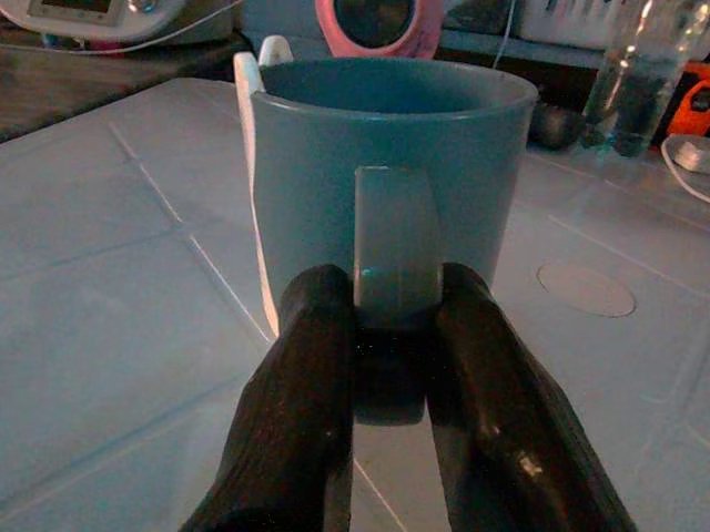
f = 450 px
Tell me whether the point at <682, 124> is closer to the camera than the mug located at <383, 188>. no
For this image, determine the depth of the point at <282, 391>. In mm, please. 60 mm
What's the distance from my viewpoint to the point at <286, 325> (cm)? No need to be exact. 7 cm
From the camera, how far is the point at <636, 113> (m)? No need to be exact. 0.38 m
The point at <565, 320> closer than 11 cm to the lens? no
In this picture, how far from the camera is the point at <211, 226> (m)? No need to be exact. 0.23 m
